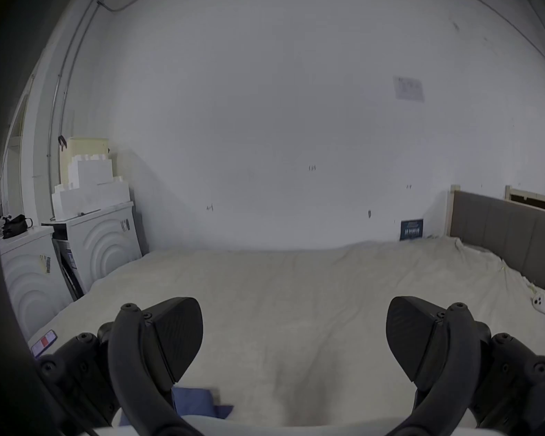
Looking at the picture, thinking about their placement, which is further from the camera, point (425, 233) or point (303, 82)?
point (425, 233)

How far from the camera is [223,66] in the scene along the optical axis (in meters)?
0.975

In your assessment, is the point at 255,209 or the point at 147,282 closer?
the point at 147,282

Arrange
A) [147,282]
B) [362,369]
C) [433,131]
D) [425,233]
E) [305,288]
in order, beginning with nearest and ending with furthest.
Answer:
[362,369] < [305,288] < [147,282] < [433,131] < [425,233]

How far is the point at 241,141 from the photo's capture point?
1.080 meters

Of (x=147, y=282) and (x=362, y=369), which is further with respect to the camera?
(x=147, y=282)

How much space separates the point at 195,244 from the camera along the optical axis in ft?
4.194

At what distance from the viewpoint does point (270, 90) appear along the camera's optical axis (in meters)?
0.981

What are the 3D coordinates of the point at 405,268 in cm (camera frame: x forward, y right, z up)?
(71.3, 57.7, -23.3)

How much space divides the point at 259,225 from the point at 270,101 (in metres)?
0.739

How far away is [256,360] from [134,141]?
1.567 m

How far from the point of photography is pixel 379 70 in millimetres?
838

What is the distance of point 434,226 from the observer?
3.313 feet

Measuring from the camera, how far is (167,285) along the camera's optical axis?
2.554 feet

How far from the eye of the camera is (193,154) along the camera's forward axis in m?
1.140

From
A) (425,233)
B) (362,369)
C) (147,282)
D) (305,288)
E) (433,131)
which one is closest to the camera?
(362,369)

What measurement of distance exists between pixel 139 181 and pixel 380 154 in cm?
165.4

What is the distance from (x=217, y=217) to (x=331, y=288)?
0.812 metres

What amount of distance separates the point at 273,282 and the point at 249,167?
2.165ft

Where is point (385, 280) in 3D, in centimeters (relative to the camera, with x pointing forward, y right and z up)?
(66.4, 44.1, -25.7)

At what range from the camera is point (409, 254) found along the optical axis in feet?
2.685

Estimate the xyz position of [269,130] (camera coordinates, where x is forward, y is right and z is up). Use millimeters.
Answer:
(1041, -27, 498)

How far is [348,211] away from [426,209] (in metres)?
0.551
